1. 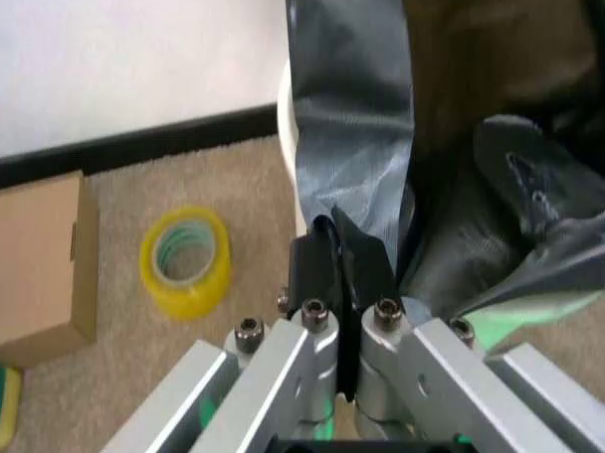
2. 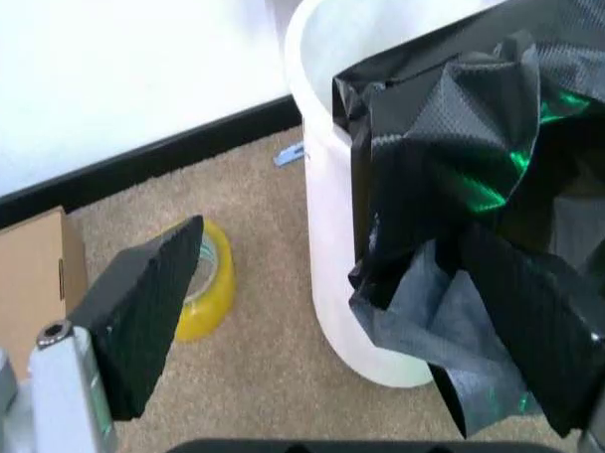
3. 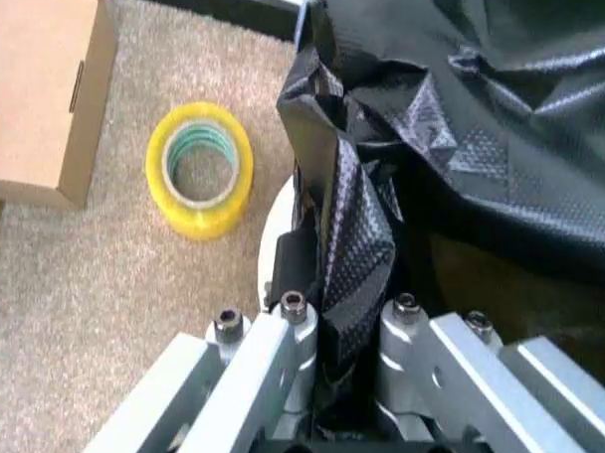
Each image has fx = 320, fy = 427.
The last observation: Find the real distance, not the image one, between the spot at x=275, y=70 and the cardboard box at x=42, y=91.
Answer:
approx. 27.6 centimetres
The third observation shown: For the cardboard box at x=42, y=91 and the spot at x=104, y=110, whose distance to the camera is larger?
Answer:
the spot at x=104, y=110
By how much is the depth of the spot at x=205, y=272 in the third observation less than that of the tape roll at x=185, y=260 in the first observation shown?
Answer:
9.4 centimetres
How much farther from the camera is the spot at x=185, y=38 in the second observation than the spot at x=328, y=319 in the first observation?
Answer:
36.6 centimetres
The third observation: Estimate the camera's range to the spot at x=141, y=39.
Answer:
approx. 43.8 centimetres
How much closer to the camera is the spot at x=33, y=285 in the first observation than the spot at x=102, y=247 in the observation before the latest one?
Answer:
8.6 centimetres
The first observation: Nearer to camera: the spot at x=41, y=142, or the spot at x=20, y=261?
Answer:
the spot at x=20, y=261
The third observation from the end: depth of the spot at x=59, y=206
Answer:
approx. 45.1 centimetres
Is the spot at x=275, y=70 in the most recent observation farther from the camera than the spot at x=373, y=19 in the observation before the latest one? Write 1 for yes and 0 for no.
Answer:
1
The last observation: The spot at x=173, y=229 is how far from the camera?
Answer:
approx. 39.4 centimetres
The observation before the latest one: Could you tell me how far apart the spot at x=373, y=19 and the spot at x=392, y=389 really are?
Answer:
approx. 31.3 centimetres
